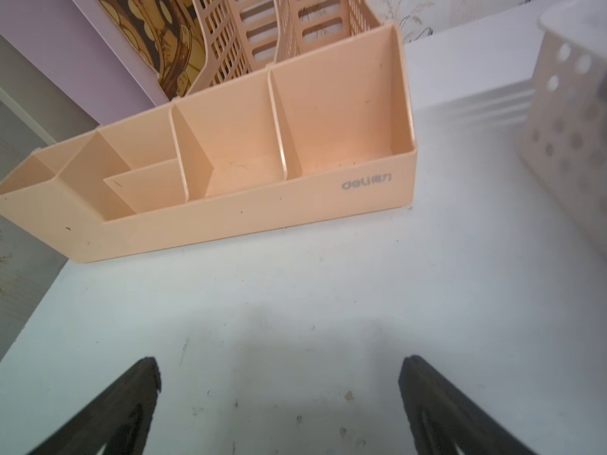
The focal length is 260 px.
### How much left-right adjustment before the fingers are lined up with the peach file organizer located at [255, 146], in cm?
left by 2 cm

### would 7 cm of forward travel leave the gripper short of the peach file organizer located at [255, 146]
Yes or no?
yes

### Vertically, in the gripper's view, how far is the peach file organizer located at [255, 146] from the jaws' center line, in cm?
up by 5 cm

